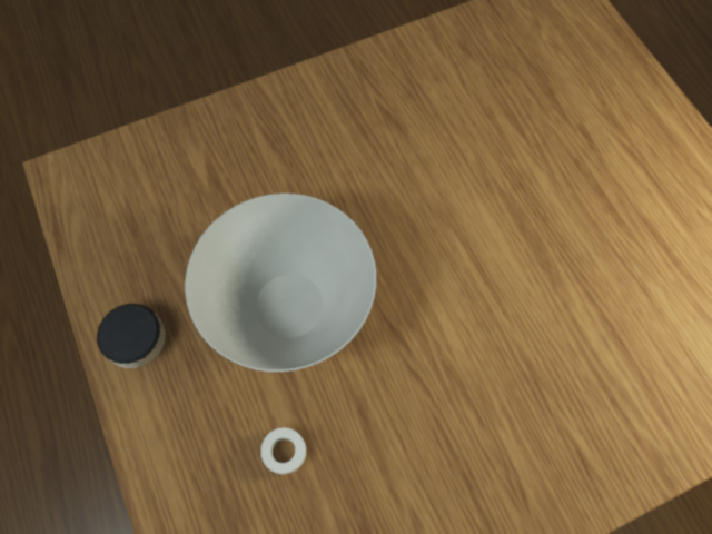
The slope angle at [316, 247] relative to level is 55°.
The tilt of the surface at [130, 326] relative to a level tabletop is 0°.
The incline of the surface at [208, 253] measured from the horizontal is 64°.
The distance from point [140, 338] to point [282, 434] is 22.9 cm.
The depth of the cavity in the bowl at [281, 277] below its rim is 11.1 cm.
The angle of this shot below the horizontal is 68°.
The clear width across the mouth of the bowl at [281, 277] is 23.6 cm.
